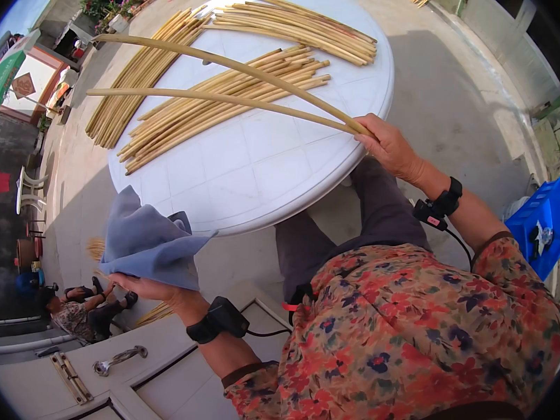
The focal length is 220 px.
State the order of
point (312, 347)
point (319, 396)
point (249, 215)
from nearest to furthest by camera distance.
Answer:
point (319, 396)
point (312, 347)
point (249, 215)

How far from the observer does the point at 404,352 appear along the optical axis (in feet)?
0.441

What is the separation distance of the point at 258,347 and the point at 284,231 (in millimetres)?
637

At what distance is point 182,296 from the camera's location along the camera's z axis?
0.888ft

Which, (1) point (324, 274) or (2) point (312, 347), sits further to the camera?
(1) point (324, 274)

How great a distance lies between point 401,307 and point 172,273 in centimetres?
30.1

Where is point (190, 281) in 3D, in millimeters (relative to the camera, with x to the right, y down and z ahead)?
(-133, 107, 291)

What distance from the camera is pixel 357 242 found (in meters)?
0.483

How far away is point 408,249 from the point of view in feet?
1.062

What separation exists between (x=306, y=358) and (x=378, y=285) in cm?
13.0

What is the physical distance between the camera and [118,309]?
1243mm

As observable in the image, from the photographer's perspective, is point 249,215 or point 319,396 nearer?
point 319,396

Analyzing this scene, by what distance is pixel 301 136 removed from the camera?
37.0 centimetres

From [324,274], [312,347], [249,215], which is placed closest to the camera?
[312,347]

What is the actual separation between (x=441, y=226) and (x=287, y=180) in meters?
0.298

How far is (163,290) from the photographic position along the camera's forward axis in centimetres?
25.4

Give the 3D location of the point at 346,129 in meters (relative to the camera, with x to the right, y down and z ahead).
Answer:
(0.102, -0.122, 0.300)

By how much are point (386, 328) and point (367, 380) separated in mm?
57

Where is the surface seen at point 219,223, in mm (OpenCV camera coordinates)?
(-113, 26, 396)

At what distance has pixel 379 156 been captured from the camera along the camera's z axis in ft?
0.954

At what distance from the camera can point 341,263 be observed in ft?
1.382

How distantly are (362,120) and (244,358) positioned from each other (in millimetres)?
421
